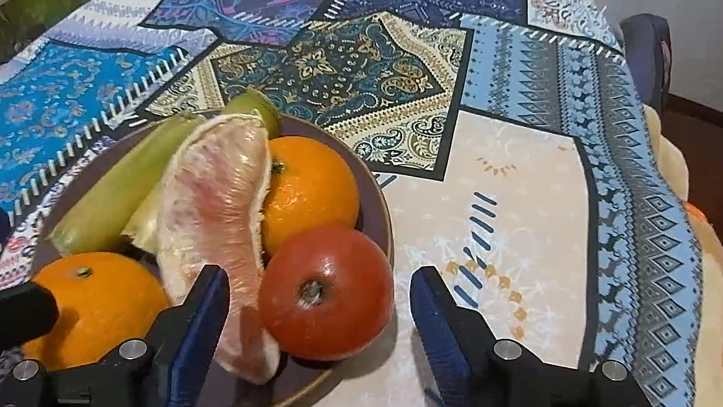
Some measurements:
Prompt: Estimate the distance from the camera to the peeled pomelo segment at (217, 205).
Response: Close to 14.7 cm.

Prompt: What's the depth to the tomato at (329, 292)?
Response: Around 11.7 cm.

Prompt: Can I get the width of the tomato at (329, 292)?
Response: About 4.6 cm across.

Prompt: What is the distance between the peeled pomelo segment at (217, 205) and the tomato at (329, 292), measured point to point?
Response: 5.8 cm or so.

